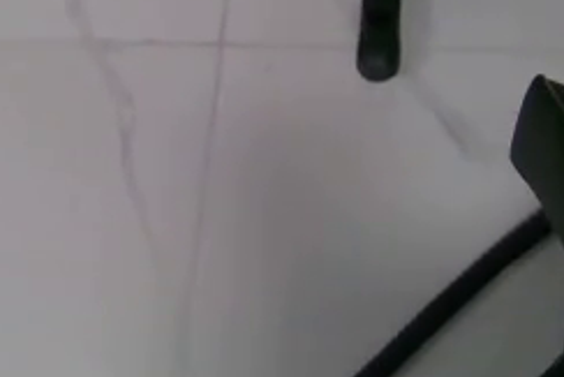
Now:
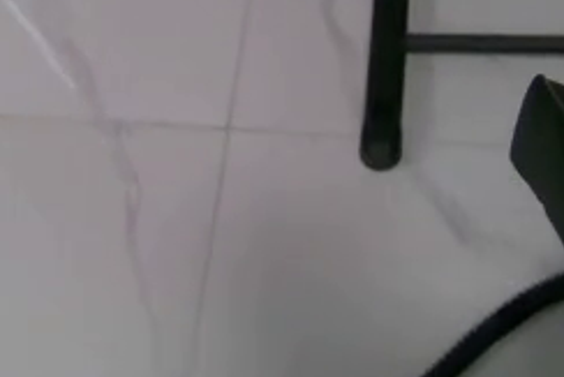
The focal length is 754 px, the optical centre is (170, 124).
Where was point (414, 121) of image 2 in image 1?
[413, 28]
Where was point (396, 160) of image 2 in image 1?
[394, 71]
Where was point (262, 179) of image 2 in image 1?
[257, 94]
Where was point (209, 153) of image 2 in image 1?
[202, 70]
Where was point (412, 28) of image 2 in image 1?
out of view
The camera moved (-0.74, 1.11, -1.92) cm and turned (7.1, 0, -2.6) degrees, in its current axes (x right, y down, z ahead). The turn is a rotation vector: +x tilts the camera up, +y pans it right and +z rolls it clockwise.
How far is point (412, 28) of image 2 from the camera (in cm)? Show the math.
Same point in image 1: out of view, so can't triangulate
Depth by eye ≈ 78.8 cm
